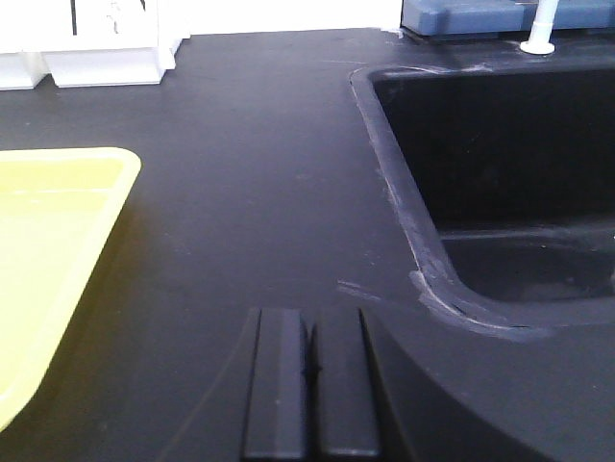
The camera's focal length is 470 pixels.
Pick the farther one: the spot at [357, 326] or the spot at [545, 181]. The spot at [545, 181].
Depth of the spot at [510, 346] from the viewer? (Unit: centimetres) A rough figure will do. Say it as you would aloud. Twenty-seven centimetres.
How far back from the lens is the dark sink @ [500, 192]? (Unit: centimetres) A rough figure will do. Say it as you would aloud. Seventy-two centimetres.
